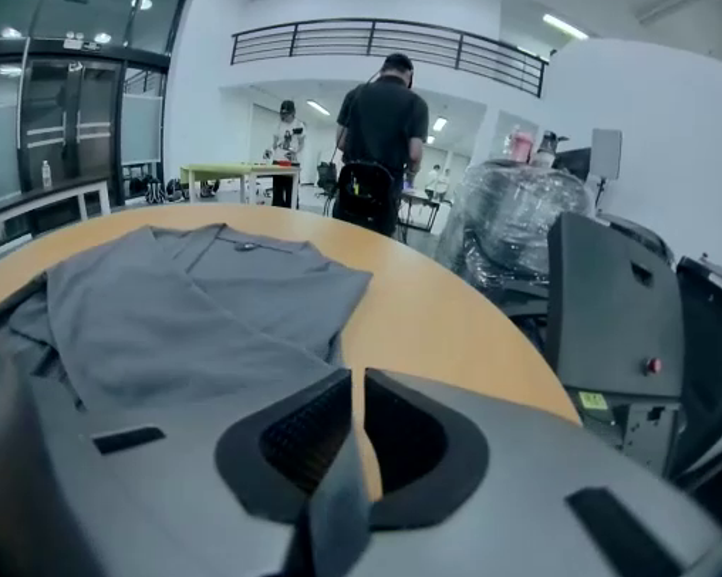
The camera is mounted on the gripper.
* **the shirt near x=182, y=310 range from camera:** 0.179 m
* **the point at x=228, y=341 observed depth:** 0.161 m
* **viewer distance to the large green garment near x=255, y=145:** no large green garment visible
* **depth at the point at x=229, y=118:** 3.563 m
